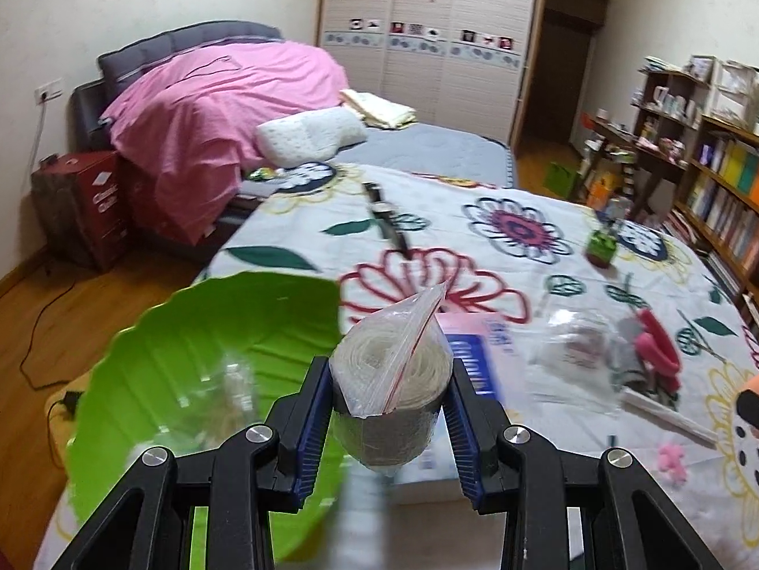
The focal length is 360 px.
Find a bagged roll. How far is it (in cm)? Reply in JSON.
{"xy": [392, 363], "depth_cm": 9.7}
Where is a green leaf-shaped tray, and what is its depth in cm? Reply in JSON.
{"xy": [276, 321], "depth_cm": 27.1}
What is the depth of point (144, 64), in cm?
138.5
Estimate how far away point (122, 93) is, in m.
1.324
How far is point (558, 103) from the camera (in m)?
4.305
